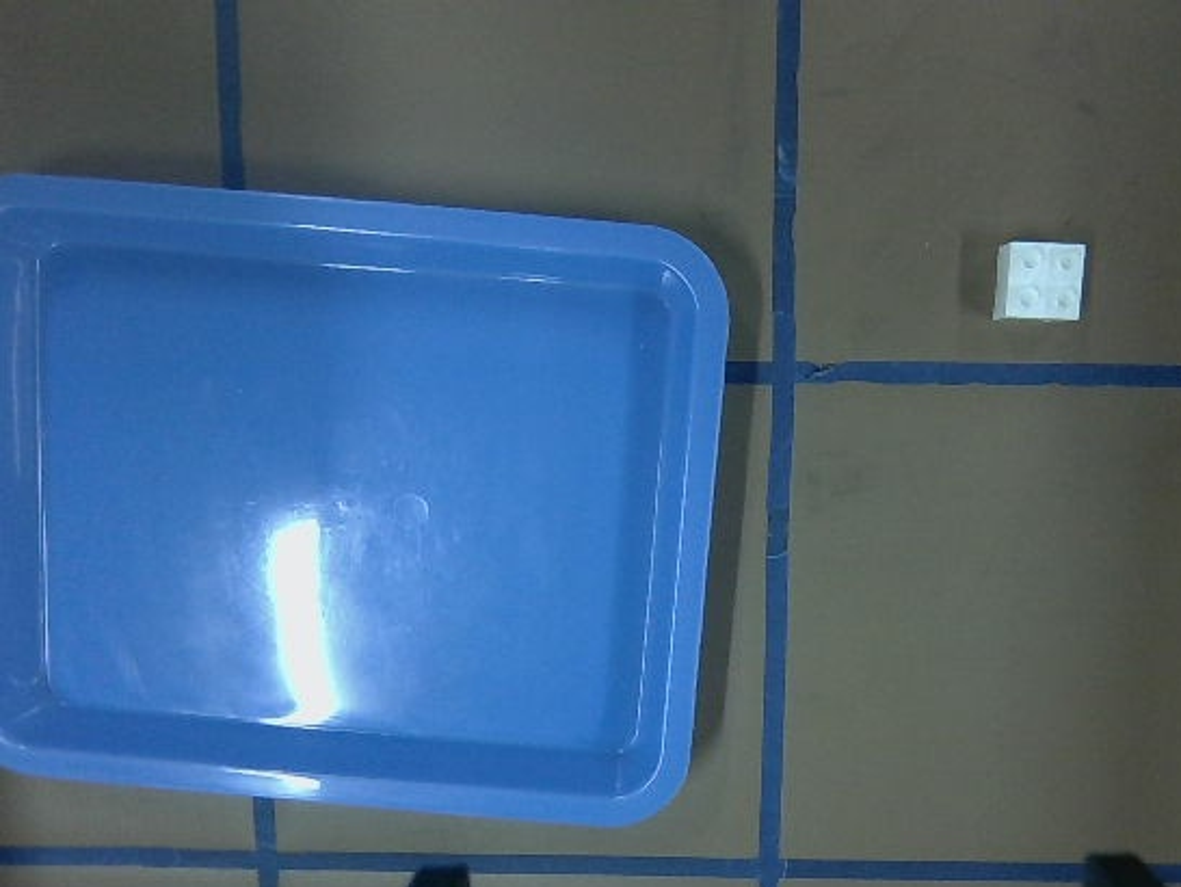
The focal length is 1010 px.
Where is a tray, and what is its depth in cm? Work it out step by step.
Location: (357, 481)
Endpoints: (318, 799), (368, 202)
Size in the image = √((368 − 318)² + (799 − 202)²) = 599 px
Physical size ≈ 26.3 cm
Distance = focal length × physical size / size in the image = 1010 × 26.3 / 599 = 44.3 cm
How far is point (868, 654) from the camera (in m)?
0.477
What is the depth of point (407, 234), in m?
0.419
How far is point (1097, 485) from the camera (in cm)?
46.4
